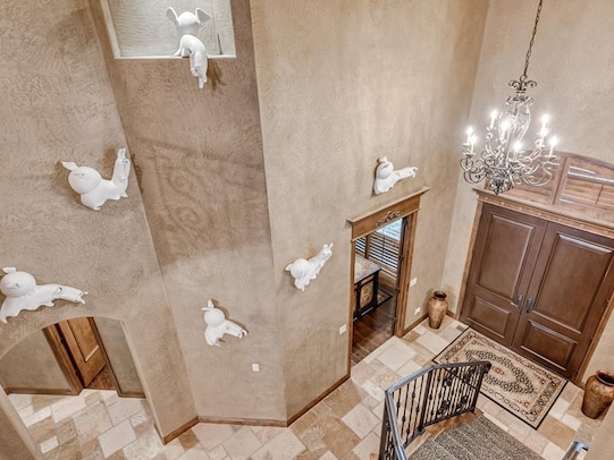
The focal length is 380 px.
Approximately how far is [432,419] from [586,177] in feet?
11.8

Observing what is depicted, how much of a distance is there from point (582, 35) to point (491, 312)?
13.4 feet

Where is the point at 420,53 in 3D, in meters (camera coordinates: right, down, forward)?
(1.28, -1.99, 4.24)

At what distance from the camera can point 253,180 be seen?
11.1 ft

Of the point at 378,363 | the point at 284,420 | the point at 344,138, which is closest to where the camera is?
the point at 344,138

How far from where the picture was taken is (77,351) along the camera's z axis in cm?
565

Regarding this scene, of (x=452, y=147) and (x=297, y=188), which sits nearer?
(x=297, y=188)

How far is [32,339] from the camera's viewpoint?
17.0ft

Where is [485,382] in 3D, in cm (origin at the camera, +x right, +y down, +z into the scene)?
(269, 230, 564)

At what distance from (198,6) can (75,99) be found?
1.22 m

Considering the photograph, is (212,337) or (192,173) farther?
(212,337)

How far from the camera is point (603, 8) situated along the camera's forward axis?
398cm

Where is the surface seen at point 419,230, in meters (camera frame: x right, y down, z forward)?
(1.69, 0.01, 5.65)

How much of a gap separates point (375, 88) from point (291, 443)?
4391 millimetres

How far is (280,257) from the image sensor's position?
12.5 ft

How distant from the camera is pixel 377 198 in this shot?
4.65 m

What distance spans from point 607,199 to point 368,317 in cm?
406

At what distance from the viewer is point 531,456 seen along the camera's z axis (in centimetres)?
448

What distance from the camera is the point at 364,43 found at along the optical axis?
362 centimetres

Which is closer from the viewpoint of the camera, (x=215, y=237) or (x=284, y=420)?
(x=215, y=237)

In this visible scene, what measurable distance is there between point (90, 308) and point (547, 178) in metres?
5.60

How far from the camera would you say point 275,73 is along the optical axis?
307 centimetres

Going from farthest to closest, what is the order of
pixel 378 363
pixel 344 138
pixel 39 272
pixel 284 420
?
1. pixel 378 363
2. pixel 284 420
3. pixel 344 138
4. pixel 39 272
